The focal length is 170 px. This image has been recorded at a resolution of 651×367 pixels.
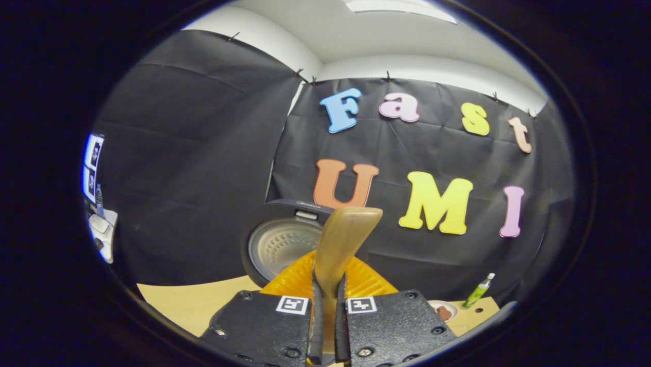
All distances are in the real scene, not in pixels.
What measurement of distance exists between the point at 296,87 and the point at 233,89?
477mm

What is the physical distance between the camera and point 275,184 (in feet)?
2.922

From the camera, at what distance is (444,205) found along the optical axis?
0.609 metres

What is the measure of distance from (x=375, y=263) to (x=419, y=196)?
1.321 ft

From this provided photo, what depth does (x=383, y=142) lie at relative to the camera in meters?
0.787

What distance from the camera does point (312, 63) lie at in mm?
1629

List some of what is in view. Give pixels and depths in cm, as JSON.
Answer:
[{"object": "brown wooden spoon", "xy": [342, 240], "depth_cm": 8.7}]

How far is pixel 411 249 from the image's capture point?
0.617m

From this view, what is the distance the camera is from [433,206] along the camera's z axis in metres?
0.631

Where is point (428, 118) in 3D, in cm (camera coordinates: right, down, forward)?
(55.1, -40.1, 70.9)

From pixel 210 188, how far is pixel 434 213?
1.043 metres

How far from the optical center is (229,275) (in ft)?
2.265

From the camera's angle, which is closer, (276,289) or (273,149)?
(276,289)

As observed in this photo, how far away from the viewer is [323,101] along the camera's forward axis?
37.75 inches

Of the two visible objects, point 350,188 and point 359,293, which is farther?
point 350,188

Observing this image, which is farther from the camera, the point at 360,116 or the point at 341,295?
the point at 360,116

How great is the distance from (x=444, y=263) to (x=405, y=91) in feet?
3.546

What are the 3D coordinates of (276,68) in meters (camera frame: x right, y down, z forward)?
(-0.323, -0.865, 0.813)
